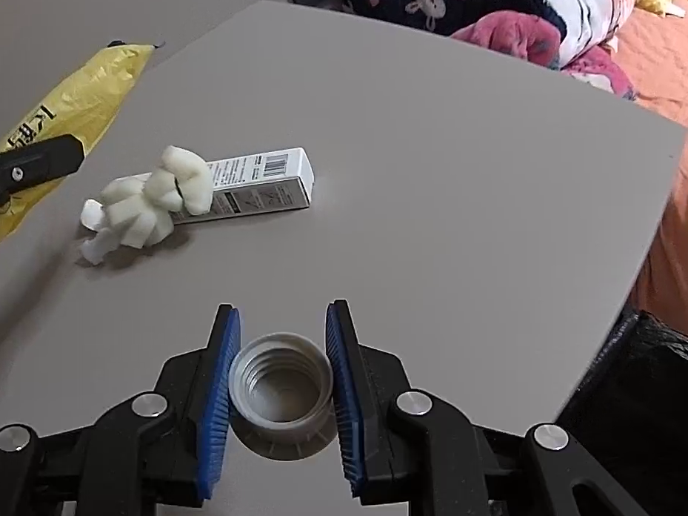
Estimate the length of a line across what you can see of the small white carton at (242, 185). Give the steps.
True span: about 3.7 cm
Edge pixels: (238, 156), (246, 215)
Apparent span = sqrt((246 - 238)^2 + (215 - 156)^2) = 60 px
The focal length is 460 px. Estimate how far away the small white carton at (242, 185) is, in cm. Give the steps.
Depth = focal length * true span / apparent span = 460 * 3.7 / 60 = 28.4 cm
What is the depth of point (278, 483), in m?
0.172
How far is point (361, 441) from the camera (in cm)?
6.9
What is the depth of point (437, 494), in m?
0.053
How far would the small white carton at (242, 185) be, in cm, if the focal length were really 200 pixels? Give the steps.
Depth = focal length * true span / apparent span = 200 * 3.7 / 60 = 12.3 cm
